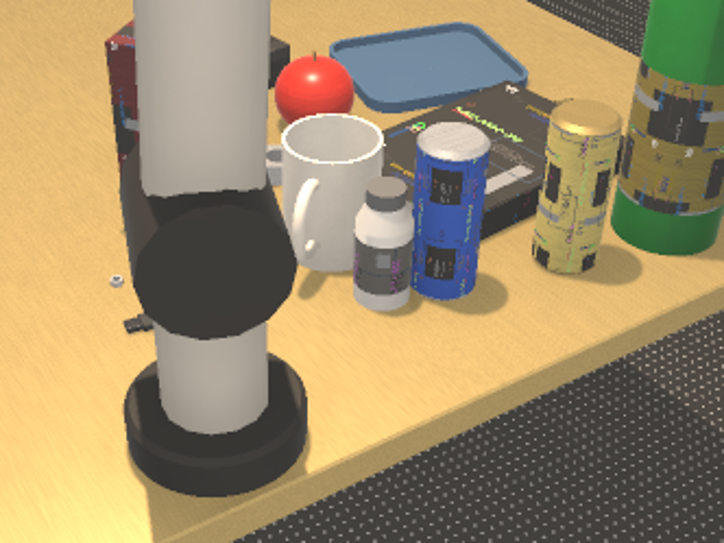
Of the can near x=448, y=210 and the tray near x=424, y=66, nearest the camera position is the can.
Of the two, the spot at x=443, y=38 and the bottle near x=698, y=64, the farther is the spot at x=443, y=38.
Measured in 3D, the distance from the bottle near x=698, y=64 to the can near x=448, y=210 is 21cm.
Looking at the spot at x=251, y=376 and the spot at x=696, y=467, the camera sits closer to the spot at x=251, y=376.
